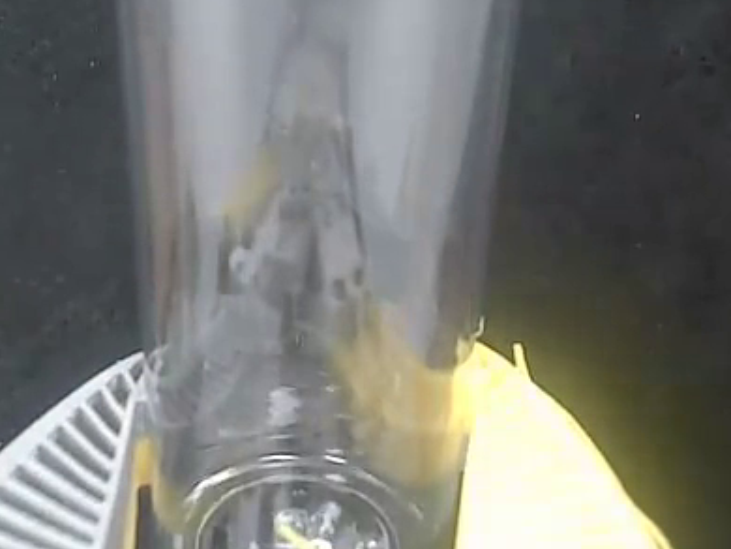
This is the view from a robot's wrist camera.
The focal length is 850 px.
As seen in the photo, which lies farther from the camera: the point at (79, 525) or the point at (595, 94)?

Farther: the point at (595, 94)

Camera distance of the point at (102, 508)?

Estimated at 0.097 m.

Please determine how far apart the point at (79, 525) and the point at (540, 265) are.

Close to 0.167 m.

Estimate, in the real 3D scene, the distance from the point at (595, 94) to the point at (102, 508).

About 0.190 m apart.

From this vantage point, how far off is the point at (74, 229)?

Close to 0.234 m.

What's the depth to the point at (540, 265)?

0.238 m from the camera.

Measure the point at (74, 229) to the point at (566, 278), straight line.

Roughly 0.138 m.

